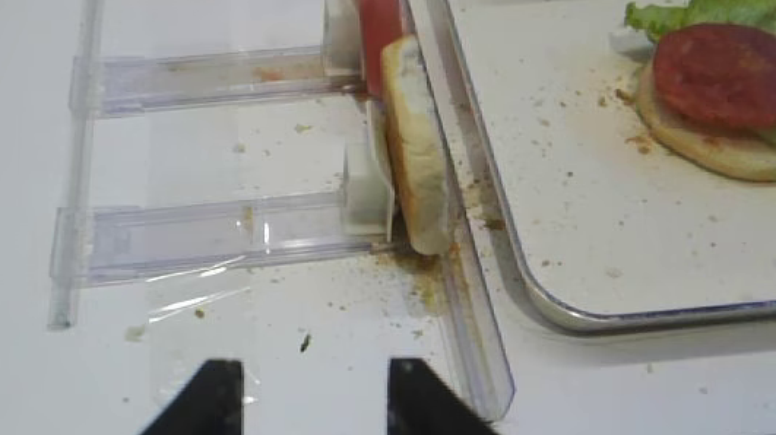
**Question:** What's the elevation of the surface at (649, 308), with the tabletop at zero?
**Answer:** It's 0.0 in up.

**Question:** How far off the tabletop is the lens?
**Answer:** The camera is at 10.8 in.

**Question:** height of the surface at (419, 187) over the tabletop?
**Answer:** It's 2.6 in up.

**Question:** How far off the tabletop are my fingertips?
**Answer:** The tips are 6.2 in up.

